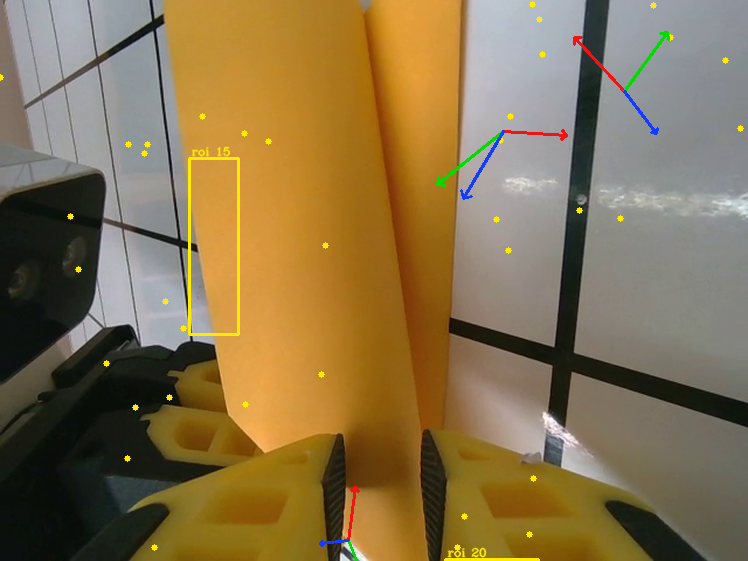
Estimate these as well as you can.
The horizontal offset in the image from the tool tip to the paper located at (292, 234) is 1.9cm to the left.
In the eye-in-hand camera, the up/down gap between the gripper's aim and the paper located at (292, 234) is 3.9cm up.
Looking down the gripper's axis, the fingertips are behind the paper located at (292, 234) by 2.3cm.
